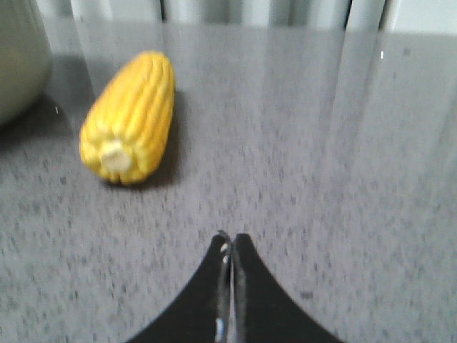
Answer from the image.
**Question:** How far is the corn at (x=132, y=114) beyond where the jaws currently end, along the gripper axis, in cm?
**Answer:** 11.4

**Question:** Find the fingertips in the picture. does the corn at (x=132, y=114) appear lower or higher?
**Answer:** higher

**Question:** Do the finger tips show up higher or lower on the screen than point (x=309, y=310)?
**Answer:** higher

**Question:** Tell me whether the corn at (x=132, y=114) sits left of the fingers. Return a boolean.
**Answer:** true

